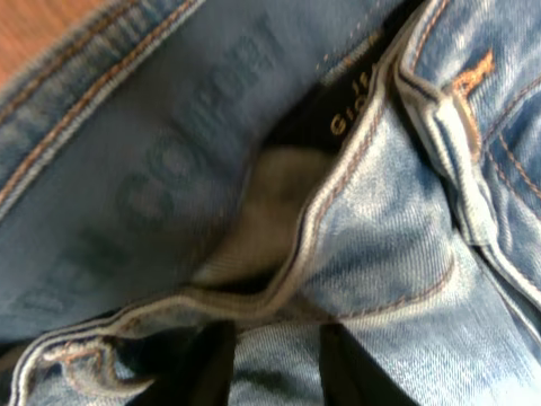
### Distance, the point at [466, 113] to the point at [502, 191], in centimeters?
3 centimeters

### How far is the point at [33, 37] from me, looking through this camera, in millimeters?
82 millimeters

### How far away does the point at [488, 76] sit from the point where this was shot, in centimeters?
9 centimeters

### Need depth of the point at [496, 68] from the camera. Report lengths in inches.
4 inches

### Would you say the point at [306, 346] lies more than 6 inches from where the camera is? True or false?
false

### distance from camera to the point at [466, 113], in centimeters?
9 centimeters

